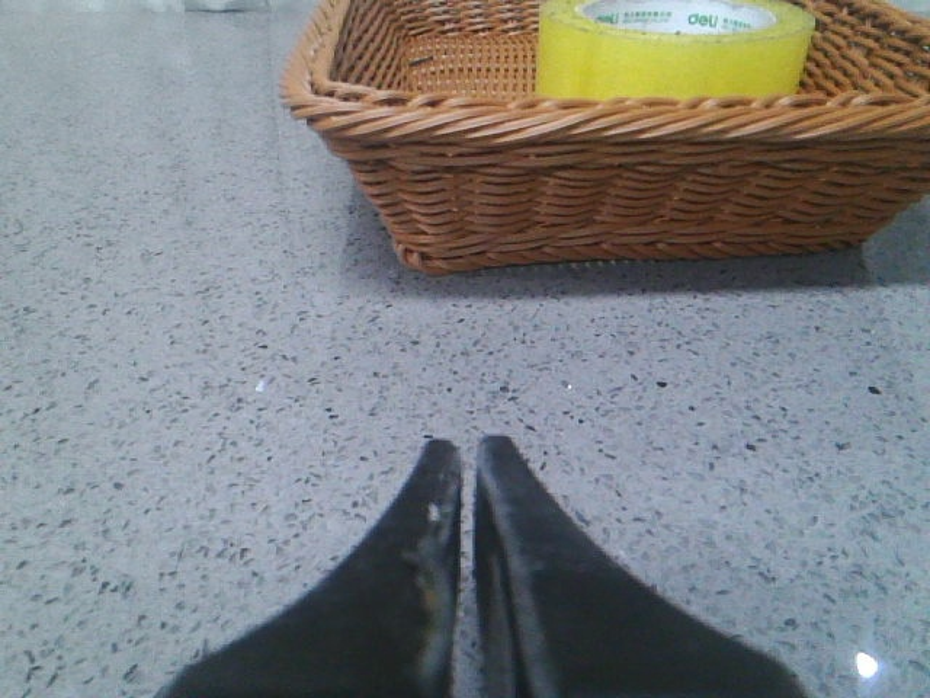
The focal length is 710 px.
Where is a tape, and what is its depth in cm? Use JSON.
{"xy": [605, 50], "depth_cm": 26.8}
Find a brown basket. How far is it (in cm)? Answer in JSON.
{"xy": [483, 173], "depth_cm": 20.4}
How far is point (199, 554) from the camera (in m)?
0.156
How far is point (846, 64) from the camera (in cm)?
30.5
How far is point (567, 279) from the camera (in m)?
0.247
